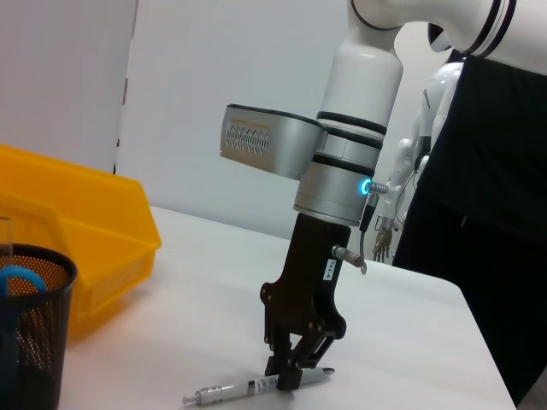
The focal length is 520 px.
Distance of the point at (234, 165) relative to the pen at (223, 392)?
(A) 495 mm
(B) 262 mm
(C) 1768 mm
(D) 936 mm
(A) 495 mm
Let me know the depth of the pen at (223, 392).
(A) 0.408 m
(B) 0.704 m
(A) 0.408 m
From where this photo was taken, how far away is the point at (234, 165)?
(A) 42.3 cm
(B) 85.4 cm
(B) 85.4 cm
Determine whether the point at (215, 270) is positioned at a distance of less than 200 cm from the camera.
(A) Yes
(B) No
(A) Yes
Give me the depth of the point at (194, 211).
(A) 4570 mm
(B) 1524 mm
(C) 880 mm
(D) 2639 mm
(C) 880 mm
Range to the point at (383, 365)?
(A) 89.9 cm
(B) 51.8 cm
(B) 51.8 cm
